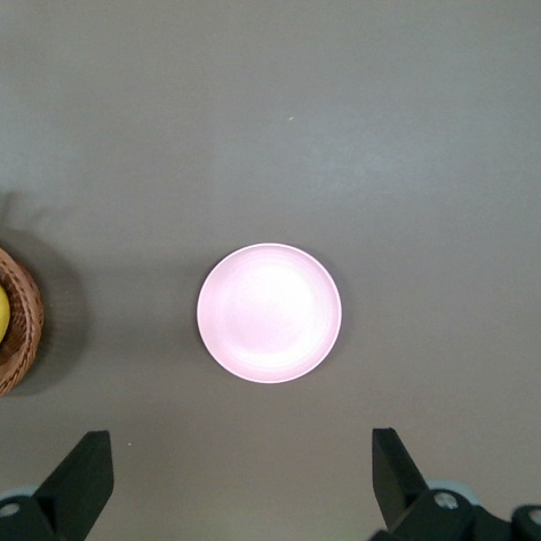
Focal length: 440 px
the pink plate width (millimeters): 194
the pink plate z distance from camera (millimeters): 614
